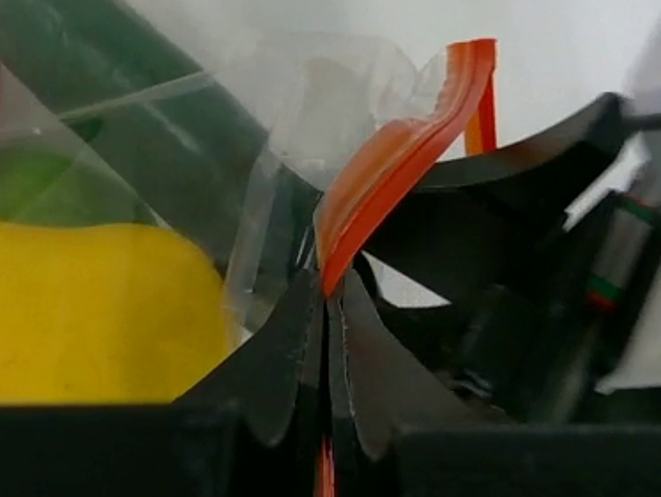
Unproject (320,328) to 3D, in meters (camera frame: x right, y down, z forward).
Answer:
(-0.002, 0.012, 0.110)

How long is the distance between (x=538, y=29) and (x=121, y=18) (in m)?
0.243

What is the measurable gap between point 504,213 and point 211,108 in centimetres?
11.0

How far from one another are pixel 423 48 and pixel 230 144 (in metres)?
0.140

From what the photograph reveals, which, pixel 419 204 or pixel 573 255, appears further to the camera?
pixel 419 204

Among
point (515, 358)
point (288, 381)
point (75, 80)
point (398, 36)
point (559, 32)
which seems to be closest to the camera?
point (288, 381)

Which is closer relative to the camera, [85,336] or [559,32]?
[85,336]

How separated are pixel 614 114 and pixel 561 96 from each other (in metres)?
0.234

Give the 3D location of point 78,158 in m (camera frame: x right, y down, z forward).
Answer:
(-0.083, -0.030, 0.224)

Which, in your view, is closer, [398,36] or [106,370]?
[106,370]

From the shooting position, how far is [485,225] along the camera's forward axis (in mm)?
197

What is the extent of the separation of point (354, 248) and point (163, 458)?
10.1 cm

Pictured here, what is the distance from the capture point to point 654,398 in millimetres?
148

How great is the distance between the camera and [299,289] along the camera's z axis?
0.420 ft

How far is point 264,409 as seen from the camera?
78 millimetres

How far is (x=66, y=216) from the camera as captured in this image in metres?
0.217

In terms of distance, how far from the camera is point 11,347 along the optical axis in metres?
0.195

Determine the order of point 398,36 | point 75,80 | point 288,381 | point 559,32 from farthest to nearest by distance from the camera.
point 559,32, point 398,36, point 75,80, point 288,381

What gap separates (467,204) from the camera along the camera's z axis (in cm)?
19.5

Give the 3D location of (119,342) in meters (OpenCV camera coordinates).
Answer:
(-0.062, 0.027, 0.205)

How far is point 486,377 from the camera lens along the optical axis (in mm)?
133

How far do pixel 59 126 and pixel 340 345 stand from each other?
0.167m

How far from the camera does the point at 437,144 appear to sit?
149 mm
